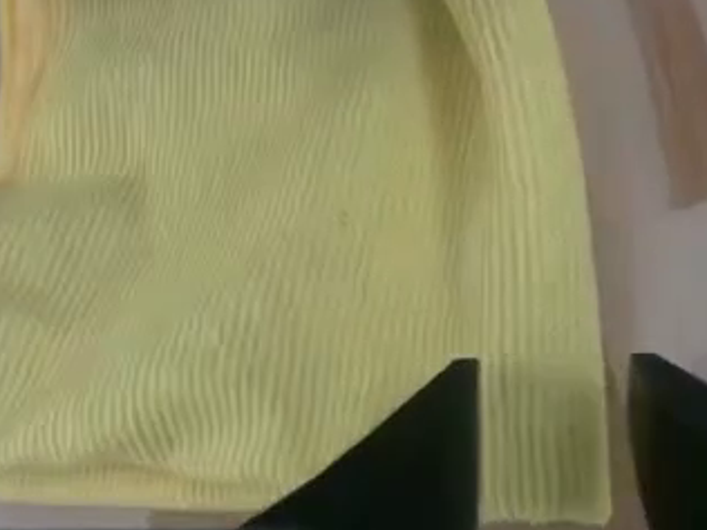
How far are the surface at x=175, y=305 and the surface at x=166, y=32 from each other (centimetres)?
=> 6.7 centimetres.
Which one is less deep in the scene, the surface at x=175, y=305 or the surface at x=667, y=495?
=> The surface at x=667, y=495.
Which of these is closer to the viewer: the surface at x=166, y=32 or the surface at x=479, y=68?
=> The surface at x=479, y=68.
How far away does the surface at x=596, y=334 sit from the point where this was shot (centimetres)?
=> 11.6 centimetres.
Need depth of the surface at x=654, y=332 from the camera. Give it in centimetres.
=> 12.3 centimetres.
